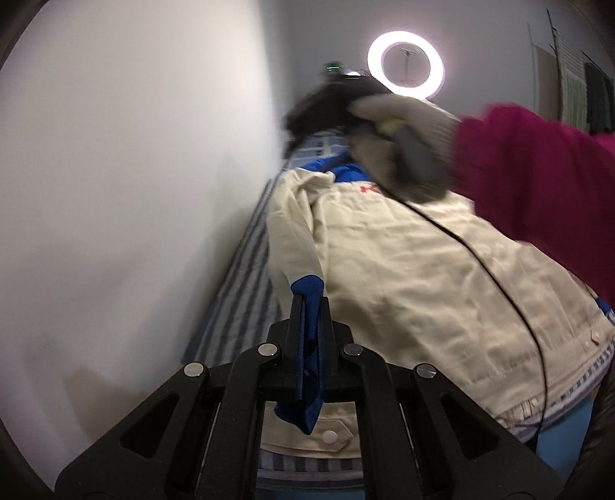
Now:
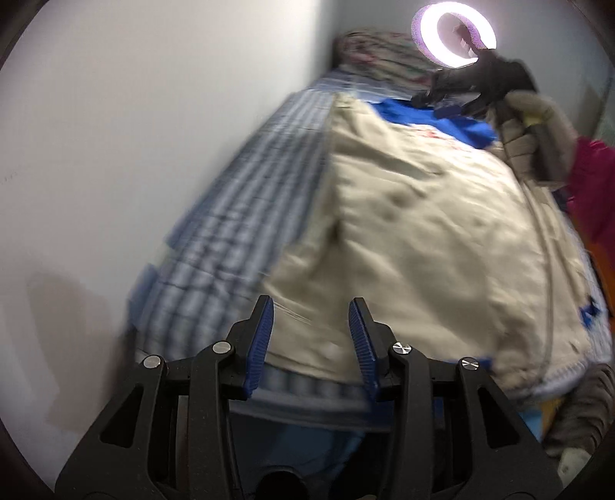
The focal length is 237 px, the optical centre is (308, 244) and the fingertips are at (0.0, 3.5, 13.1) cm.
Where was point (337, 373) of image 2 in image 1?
[338, 452]
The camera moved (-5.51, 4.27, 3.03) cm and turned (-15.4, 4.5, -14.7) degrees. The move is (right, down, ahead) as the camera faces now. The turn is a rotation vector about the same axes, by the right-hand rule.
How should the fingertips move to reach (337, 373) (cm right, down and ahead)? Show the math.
Match in image 1: (338, 452)
Lens distortion: too large to triangulate
Estimated depth ≈ 17.9 cm
Right of the camera ≈ 2.4 cm
Down from the camera ≈ 10.9 cm
From the fingertips = (right, down, depth) - fingertips = (2.4, 10.9, 17.9) - (0.0, 3.5, 13.1) = (2.4, 7.4, 4.8) cm
Between the fingers? no
